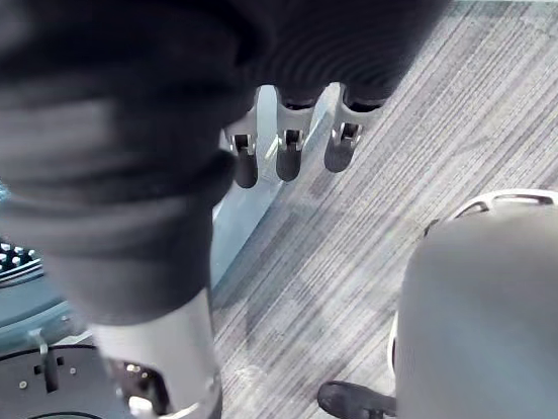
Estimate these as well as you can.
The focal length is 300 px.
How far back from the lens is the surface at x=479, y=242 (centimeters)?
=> Roughly 17.1 centimeters from the viewpoint.
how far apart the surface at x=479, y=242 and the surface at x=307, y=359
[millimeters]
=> 543 millimeters
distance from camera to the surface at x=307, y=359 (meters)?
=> 0.626 meters or so.
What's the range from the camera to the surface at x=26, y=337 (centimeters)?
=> Looks like 32.9 centimeters.
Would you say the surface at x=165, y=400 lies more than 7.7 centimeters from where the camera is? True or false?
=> False
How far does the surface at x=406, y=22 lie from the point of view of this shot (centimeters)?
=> About 6.3 centimeters.
